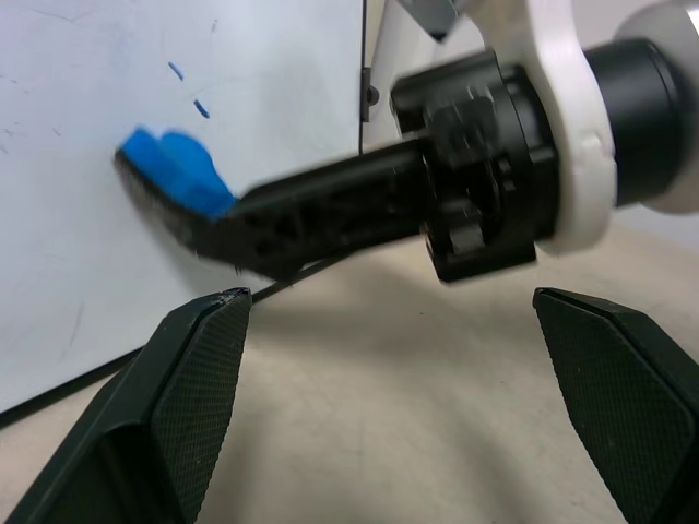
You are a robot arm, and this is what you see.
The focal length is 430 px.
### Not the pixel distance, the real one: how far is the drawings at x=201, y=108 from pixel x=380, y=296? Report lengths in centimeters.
13.7

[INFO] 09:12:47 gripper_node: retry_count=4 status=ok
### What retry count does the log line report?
The log line reports a retry count of 4.

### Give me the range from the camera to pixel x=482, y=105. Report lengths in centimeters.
9.0

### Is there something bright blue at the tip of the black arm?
Yes, there is a bright blue piece at the tip of the black arm.

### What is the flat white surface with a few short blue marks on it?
It looks like a whiteboard.

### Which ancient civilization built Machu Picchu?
Machu Picchu was built by the Inca civilization.

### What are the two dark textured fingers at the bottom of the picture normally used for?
Gripping and holding objects.

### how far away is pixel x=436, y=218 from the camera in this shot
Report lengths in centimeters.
12.1

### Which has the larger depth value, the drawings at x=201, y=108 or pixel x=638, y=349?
drawings at x=201, y=108

